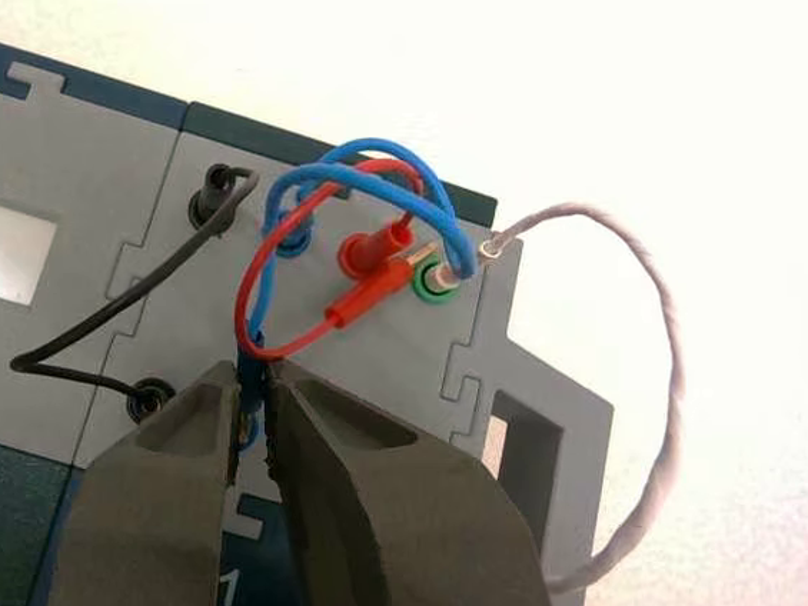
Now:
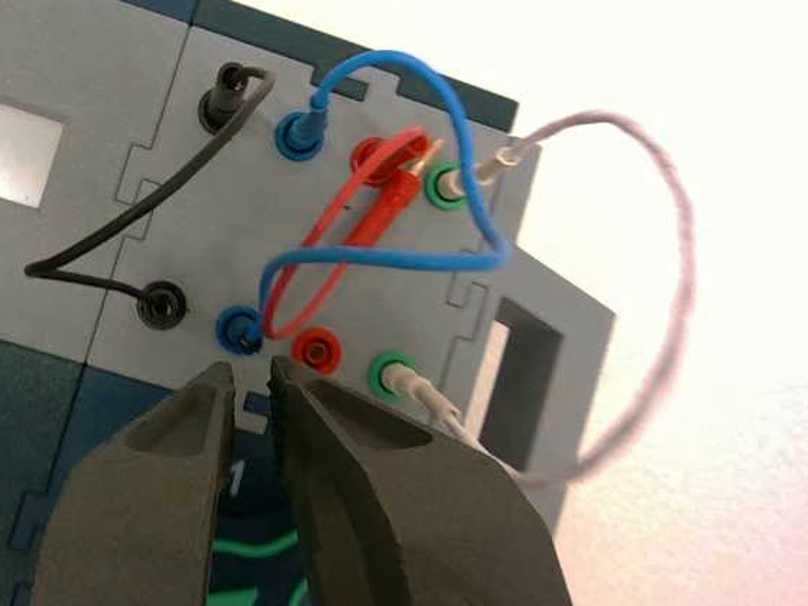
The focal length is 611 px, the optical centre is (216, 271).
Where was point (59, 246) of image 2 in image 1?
[45, 340]
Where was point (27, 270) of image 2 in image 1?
[13, 364]
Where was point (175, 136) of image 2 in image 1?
[165, 234]
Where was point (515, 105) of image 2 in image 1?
[494, 202]
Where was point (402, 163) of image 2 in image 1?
[387, 256]
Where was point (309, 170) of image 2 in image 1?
[297, 266]
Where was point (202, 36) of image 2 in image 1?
[191, 141]
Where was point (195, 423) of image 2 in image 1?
on the gripper
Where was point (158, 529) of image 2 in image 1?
on the gripper
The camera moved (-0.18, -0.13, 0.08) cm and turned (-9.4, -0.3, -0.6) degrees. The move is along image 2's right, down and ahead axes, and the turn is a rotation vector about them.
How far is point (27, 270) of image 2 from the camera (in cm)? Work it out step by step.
Match in image 1: (13, 364)
Lens distortion: small
Corrected for the turn = (13, 364) rotated by (9.4, 0.3, 0.6) degrees = (18, 261)
Disparity in x = 18 - 27 = -9 px, too small to triangulate
Depth: about 16.7 cm
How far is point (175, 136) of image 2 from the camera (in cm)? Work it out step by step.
Match in image 1: (165, 234)
Lens distortion: small
Corrected for the turn = (165, 234) rotated by (9.4, 0.3, 0.6) degrees = (168, 131)
Disparity in x = 168 - 175 = -7 px, too small to triangulate
Depth: about 17.2 cm
